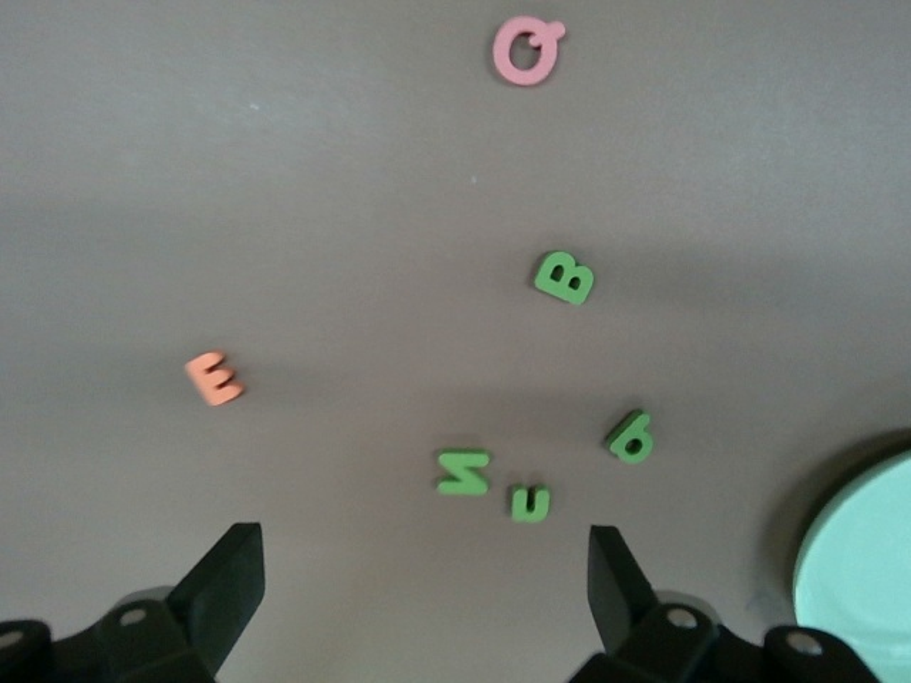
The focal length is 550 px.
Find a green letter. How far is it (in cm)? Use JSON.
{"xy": [561, 278], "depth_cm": 31.9}
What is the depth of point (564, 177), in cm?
31.1
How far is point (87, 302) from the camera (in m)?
0.331
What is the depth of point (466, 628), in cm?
39.9
